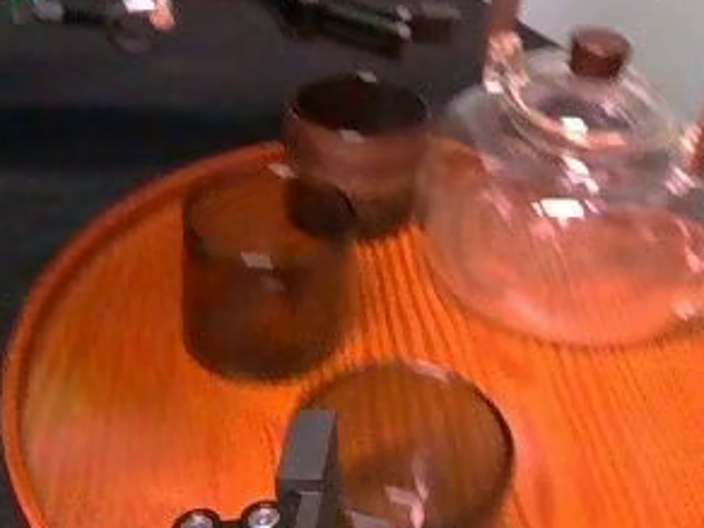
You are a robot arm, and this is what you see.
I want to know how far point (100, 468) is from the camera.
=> Its depth is about 34.5 centimetres.
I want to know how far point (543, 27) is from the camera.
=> Its depth is about 73.2 centimetres.
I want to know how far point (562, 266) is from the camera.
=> Its depth is about 38.3 centimetres.
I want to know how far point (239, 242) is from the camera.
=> Its depth is about 41.2 centimetres.
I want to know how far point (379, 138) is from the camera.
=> Its depth is about 42.9 centimetres.
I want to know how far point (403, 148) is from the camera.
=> Its depth is about 43.4 centimetres.
